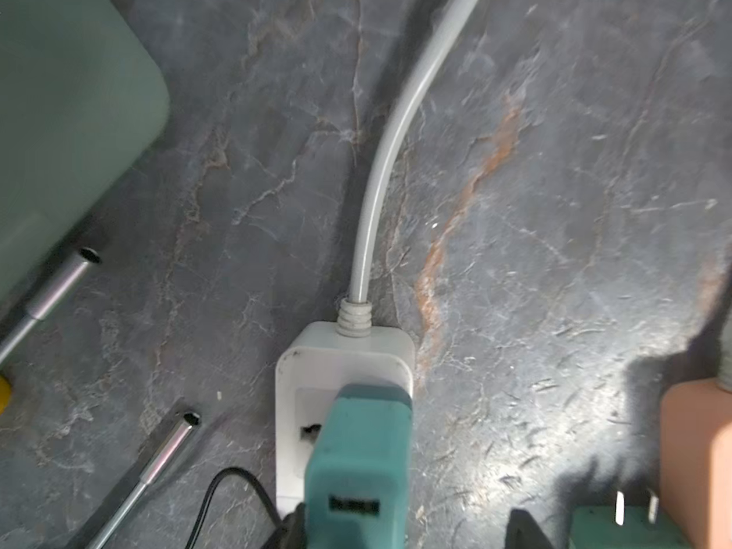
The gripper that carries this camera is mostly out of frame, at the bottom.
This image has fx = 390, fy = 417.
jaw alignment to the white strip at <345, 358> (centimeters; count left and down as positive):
2.0, -1.8
